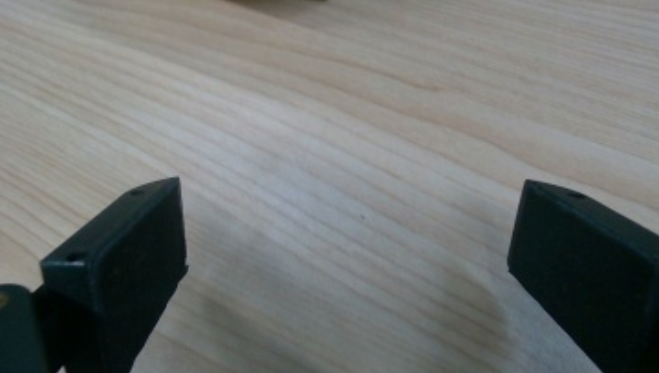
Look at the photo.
Input: The spot at pixel [282, 180] farther than the spot at pixel [610, 251] by, in millimetres? Just the number.
Output: 58
Input: which of the spot at pixel [544, 344] and the spot at pixel [623, 169] does the camera see from farther away
Output: spot at pixel [623, 169]
Input: Report the depth value at the spot at pixel [436, 255]. Report lengths in millimetres. Just the number.
Output: 115
Input: camera to the spot at pixel [169, 330] distance pls
Report lengths in millimetres. Just the number.
Output: 102
Input: The spot at pixel [63, 161] is how far from the camera, in millimetres? Just the number.
Output: 130
